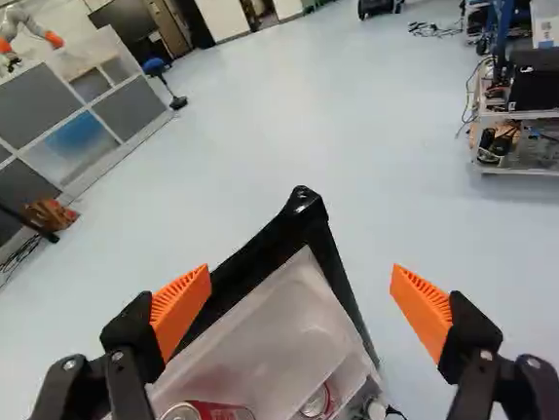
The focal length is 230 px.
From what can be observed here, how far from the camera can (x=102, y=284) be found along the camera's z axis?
1641mm

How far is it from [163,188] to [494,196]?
95.44 inches

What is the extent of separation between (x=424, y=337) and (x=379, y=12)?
5.206m

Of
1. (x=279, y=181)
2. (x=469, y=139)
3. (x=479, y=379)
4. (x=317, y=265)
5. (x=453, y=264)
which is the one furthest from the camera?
(x=279, y=181)

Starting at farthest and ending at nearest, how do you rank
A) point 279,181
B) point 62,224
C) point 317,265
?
point 62,224, point 279,181, point 317,265

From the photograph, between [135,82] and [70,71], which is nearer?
[70,71]

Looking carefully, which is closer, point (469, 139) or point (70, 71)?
point (469, 139)

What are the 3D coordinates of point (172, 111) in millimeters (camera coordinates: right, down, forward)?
(-1625, -1511, 3803)

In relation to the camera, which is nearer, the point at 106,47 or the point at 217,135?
the point at 217,135

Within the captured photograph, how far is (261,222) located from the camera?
1.444 m

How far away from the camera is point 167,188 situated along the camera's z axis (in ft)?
7.298

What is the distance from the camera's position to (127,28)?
601.3 centimetres

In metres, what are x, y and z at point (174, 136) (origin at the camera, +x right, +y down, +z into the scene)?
(-1.309, -0.918, 3.112)

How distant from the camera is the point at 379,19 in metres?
3.528

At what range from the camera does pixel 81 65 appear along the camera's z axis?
2821mm

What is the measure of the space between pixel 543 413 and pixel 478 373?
2.2 cm

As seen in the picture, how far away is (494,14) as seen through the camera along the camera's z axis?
1.613 m

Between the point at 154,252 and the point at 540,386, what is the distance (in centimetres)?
184.6

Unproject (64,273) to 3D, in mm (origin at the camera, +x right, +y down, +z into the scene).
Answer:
(-1665, 497, 1922)

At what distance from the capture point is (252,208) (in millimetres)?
1573

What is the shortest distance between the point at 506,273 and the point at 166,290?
1.091 meters

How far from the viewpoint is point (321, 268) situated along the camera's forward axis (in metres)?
0.229

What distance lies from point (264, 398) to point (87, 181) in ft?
11.801
